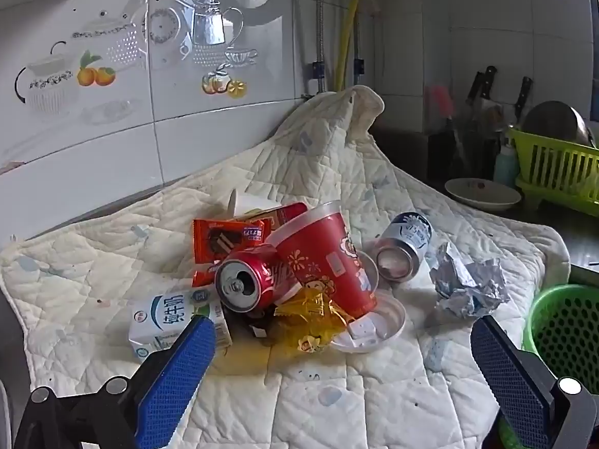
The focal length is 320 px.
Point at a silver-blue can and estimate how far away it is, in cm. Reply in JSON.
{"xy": [405, 247], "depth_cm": 38.5}
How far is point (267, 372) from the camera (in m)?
0.28
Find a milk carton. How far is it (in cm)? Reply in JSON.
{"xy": [161, 319], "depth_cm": 27.7}
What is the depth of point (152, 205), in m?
0.42
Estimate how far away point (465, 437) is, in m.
0.21
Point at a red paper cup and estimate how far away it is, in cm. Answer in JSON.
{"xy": [331, 262], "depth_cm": 30.2}
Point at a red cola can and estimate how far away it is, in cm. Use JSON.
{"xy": [243, 278], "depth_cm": 29.9}
